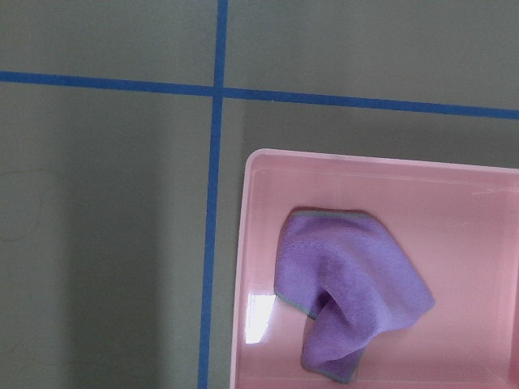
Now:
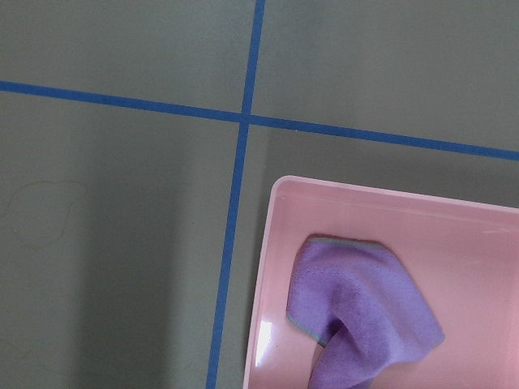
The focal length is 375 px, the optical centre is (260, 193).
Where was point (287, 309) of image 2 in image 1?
[275, 285]
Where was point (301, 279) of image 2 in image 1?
[286, 254]
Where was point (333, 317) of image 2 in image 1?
[322, 289]
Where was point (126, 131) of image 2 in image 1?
[94, 113]
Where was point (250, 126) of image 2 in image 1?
[224, 99]
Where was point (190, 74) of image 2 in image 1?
[157, 48]
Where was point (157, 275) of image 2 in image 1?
[140, 260]
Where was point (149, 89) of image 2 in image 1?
[114, 67]
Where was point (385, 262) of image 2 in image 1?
[371, 231]
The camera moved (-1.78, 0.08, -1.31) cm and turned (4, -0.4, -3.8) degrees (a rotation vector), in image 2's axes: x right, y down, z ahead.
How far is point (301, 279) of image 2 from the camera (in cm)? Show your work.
Same point in image 1: (286, 254)
Lens distortion: small
With the camera's turn undone = (286, 254) rotated by (-4, 0.4, 3.8) degrees = (284, 283)
Disparity in x = 284 - 301 = -17 px
Pixels from centre = 284 - 260 = 24 px
Depth = (focal length * move right - pixels from centre * move ahead) / disparity = (375 * (-1.78) - 24 * (-1.31)) / (-17) = (-667.5 - (-31.44)) / (-17) = -636.06 / (-17) = 37.4 cm
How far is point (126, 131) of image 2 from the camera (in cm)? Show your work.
Same point in image 1: (94, 113)
Lens distortion: small
With the camera's turn undone = (94, 113) rotated by (-4, 0.4, 3.8) degrees = (104, 130)
Disparity in x = 104 - 126 = -22 px
Pixels from centre = 104 - 260 = -156 px
Depth = (focal length * move right - pixels from centre * move ahead) / disparity = (375 * (-1.78) - (-156) * (-1.31)) / (-22) = (-667.5 - 204.36) / (-22) = -871.86 / (-22) = 39.6 cm
